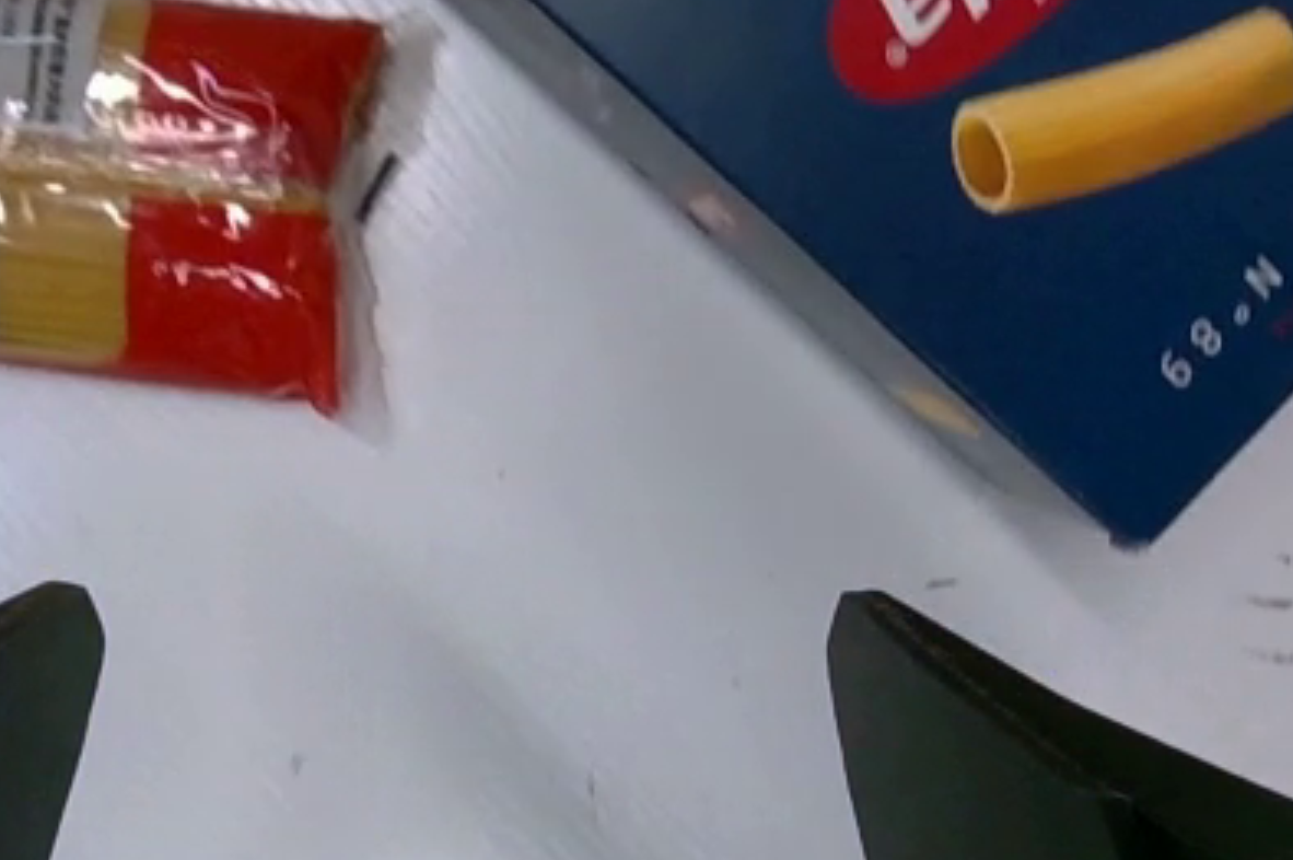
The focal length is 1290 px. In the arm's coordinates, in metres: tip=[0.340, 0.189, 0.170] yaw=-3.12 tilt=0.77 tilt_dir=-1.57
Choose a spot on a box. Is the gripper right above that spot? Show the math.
Box: at (1064, 18)
Where the gripper would land: (477, 466)
Offset right in the image ≈ 0.099 m
Offset up in the image ≈ 0.085 m
Image right, in the arm's axes = (cos(yaw), sin(yaw)) = (cos(-3.12), sin(-3.12)) = (-1.000, -0.022)
Image up, in the arm's axes = (-sin(yaw), cos(yaw)) = (0.022, -1.000)
Move = offset right · image right + offset up · image up = 0.099 · (-1.000, -0.022) + 0.085 · (0.022, -1.000) = (-0.097, -0.087) m
Goal = tip + move = (0.340, 0.189) + (-0.097, -0.087) = (0.243, 0.102) m
Distance to move = √((-0.097)² + (-0.087)²) = 0.130 m
Lined up (within 0.02 m)? 0.130 ≥ 0.02, so no
